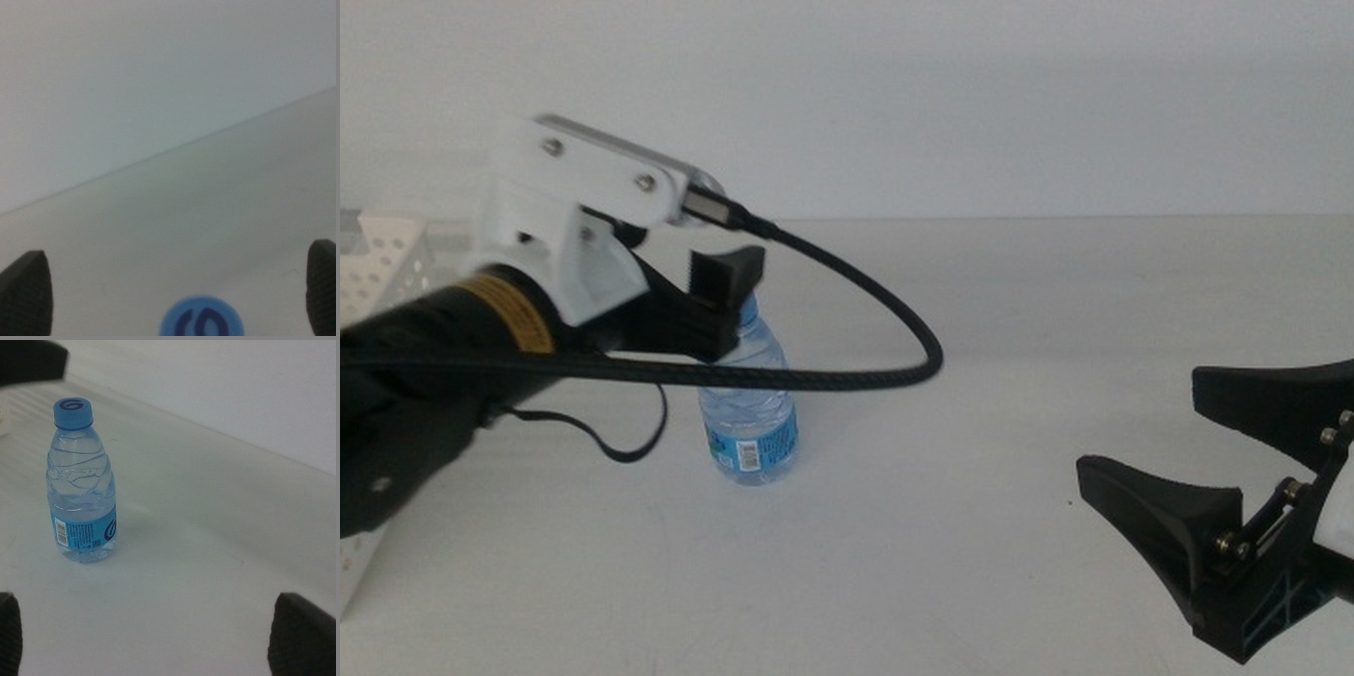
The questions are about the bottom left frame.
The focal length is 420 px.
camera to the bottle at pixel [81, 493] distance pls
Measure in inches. 14.9 inches
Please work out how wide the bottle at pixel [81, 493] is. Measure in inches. 2.5 inches
